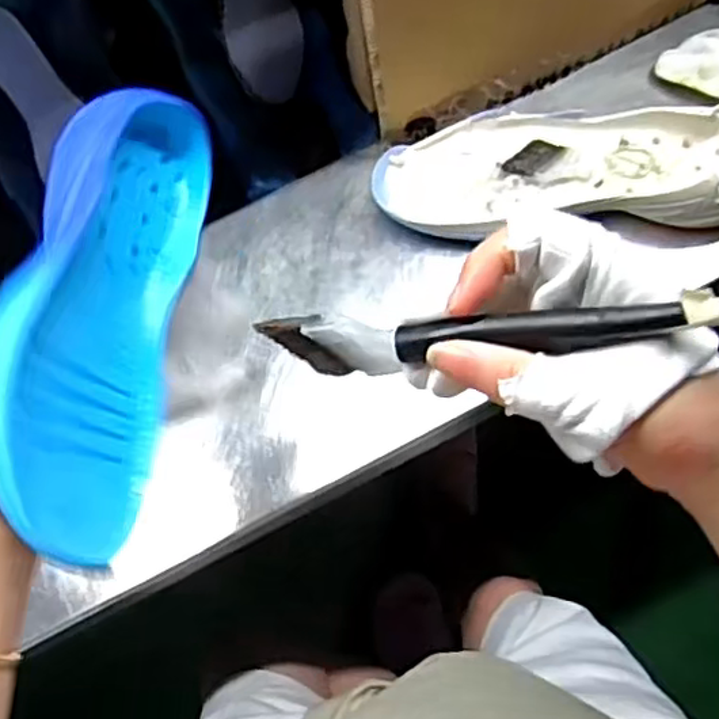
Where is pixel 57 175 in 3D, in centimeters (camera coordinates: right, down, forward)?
(-14.1, -8.6, 37.8)

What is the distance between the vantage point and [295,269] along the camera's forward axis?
649mm

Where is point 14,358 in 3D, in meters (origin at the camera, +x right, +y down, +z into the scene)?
(-0.146, 0.000, 0.342)

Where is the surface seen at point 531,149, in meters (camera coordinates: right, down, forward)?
(0.133, -0.163, 0.638)

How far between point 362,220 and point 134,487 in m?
0.34

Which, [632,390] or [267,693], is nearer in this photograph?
[632,390]

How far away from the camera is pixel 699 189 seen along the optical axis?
0.59 meters

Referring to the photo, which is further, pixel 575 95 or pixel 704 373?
pixel 575 95

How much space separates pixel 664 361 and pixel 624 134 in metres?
0.41

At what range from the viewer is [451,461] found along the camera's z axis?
4.270 feet

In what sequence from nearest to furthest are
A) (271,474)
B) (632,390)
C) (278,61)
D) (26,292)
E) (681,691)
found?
(632,390), (26,292), (271,474), (278,61), (681,691)

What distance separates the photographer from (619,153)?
0.64m

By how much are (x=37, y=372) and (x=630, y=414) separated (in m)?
0.24

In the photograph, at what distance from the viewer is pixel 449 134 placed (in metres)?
0.66

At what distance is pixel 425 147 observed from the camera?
65.6 centimetres

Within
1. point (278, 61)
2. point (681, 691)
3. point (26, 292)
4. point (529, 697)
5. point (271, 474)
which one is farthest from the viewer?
point (681, 691)

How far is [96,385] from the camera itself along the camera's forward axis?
1.223ft

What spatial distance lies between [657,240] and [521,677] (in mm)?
342

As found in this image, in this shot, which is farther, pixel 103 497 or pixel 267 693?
pixel 267 693

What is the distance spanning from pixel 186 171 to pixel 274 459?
236 millimetres

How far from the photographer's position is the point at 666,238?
62.5cm

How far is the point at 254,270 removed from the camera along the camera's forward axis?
2.126ft

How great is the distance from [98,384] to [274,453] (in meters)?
0.24
